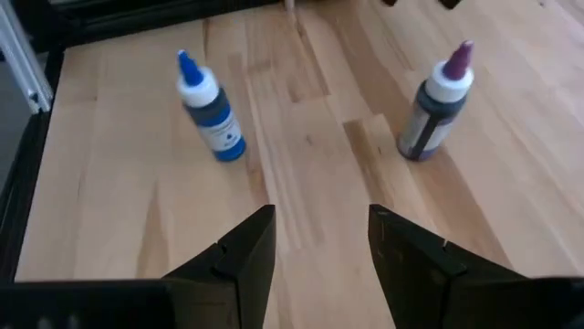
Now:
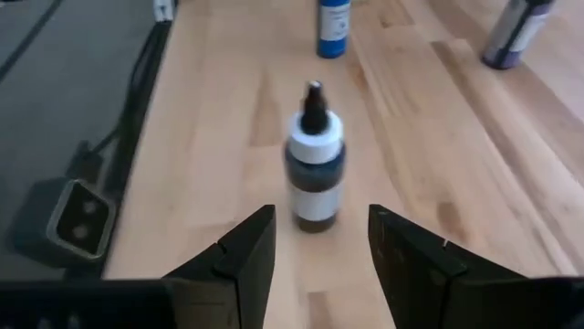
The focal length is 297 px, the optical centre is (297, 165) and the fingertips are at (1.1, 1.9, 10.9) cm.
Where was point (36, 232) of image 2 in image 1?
out of view
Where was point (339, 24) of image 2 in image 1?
[225, 136]
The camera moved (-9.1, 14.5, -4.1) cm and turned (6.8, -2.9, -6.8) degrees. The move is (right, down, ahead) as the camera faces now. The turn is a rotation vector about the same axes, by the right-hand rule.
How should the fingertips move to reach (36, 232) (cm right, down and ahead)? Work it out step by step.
Match in image 1: out of view, so can't triangulate
Depth ≈ 16.8 cm
Right of the camera ≈ -15.0 cm
Down from the camera ≈ 3.8 cm
Offset = (right, down, depth) - fingertips = (-15.0, 3.8, 16.8) - (1.1, 1.9, 10.9) = (-16.1, 1.9, 5.9) cm
Is that point where the fingertips would close? no
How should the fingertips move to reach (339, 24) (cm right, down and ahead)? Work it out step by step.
Match in image 1: (225, 136)
Lens distortion: small
Without the rotation = (225, 136) rotated by (-6.8, 2.9, 6.8) degrees = (243, 164)
Disparity in y = 164 - 24 = 140 px
Pixels from centre = 164 - 165 = -1 px
Depth = (focal length * move down - pixels from centre * move ahead) / disparity = (297 * 14.5 - (-1) * (-4.1)) / 140 = (4306.5 - 4.1) / 140 = 4302.4 / 140 = 30.7 cm
Right of the camera ≈ 4.4 cm
Down from the camera ≈ -14.8 cm
Offset = (right, down, depth) - fingertips = (4.4, -14.8, 30.7) - (1.1, 1.9, 10.9) = (3.3, -16.7, 19.8) cm
Is that point where the fingertips would close? no
